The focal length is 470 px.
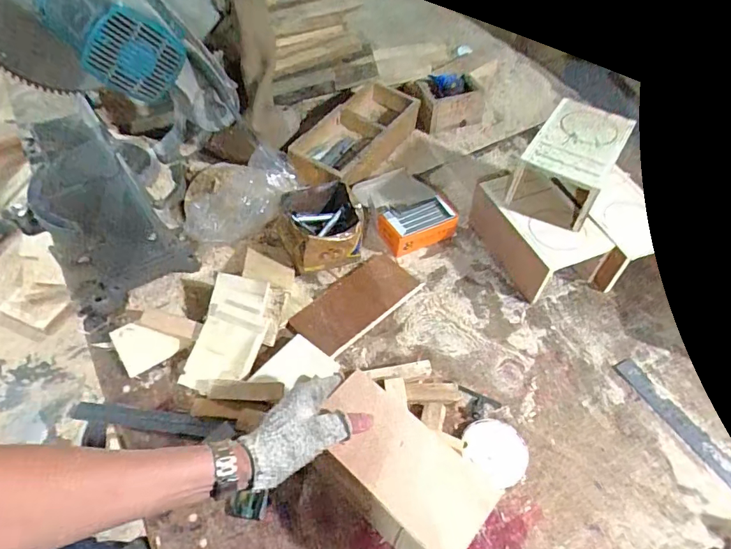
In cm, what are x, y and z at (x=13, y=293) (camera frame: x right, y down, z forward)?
(-116.1, 6.4, 155.5)

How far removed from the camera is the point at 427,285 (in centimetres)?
74.8

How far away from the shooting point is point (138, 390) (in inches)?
25.28

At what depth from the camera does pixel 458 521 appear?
1.528ft

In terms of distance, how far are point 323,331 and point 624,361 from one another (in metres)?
0.433

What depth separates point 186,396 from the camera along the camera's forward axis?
0.637m

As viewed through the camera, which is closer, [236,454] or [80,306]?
[236,454]

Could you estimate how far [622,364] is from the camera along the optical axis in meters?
0.671

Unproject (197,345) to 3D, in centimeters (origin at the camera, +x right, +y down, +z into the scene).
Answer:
(-23.7, 10.0, 66.4)

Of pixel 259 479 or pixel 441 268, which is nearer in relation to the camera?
pixel 259 479

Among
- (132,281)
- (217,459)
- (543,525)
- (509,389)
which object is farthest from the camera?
(132,281)

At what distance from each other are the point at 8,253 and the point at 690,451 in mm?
1966

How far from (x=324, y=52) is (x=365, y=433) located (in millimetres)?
714

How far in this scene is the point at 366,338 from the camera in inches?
27.37

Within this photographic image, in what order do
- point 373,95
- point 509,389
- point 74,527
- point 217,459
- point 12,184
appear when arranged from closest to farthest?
point 74,527, point 217,459, point 509,389, point 373,95, point 12,184

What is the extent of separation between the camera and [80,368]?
1.440 meters

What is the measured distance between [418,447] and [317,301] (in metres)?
0.298

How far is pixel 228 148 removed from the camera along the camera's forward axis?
85.9cm

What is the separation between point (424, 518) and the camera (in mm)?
465

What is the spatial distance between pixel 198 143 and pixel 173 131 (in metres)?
0.049

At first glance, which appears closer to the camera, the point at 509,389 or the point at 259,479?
the point at 259,479

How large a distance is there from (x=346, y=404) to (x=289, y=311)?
22.8cm

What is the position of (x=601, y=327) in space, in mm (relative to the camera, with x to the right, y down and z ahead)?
(353, 80, 706)
